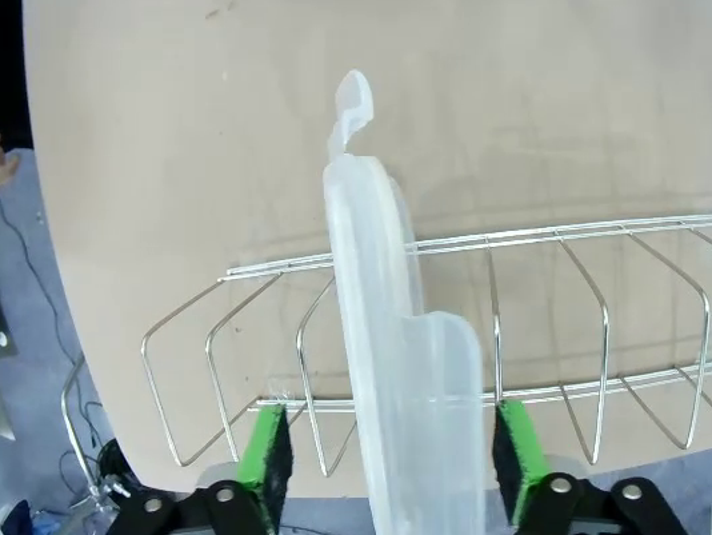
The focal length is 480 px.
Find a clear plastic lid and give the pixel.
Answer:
(398, 404)

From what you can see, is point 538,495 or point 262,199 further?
point 262,199

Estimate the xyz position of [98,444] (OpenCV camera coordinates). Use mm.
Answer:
(-1011, 676, 1607)

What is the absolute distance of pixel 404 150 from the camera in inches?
9.71

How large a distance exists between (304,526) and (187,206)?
4.917 ft

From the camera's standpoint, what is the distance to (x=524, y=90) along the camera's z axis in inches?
8.90

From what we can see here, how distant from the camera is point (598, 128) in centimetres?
22.2

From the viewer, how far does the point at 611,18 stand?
0.674 ft

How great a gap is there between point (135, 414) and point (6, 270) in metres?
1.663

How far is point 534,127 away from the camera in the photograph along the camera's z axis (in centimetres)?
22.9

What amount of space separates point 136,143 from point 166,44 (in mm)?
65

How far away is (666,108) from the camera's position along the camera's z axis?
0.210 meters

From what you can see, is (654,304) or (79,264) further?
(79,264)

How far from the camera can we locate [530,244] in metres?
0.244

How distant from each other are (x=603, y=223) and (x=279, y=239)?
17.8cm

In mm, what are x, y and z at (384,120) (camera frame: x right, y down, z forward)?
(15, -77, 245)

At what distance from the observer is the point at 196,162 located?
0.273m

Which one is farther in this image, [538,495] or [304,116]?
[304,116]
